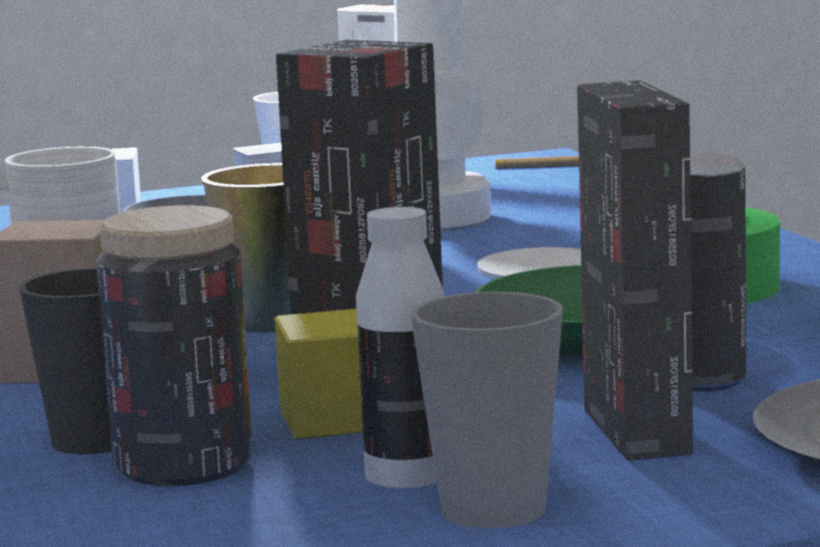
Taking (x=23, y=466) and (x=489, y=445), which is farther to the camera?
(x=23, y=466)

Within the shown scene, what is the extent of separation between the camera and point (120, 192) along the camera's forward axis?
1739 millimetres

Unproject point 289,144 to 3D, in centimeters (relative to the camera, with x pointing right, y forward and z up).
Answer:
(-7.3, 122.5, 7.9)

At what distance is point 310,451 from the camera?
109.9cm

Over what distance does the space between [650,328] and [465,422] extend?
140mm

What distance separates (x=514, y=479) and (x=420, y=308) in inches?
3.74

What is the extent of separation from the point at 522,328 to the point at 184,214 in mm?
216

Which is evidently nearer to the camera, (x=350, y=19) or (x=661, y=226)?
(x=661, y=226)

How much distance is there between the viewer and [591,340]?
43.99 inches

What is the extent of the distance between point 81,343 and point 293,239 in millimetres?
195

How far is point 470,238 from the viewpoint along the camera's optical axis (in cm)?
161.1

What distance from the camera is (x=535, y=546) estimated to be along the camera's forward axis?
0.946 meters

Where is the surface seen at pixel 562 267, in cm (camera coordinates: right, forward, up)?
(10.3, 136.0, 0.4)

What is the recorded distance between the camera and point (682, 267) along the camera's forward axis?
1.041 m

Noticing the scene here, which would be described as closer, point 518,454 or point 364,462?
point 518,454

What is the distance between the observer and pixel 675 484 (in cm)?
102.3

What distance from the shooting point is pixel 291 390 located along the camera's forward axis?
1.112 m
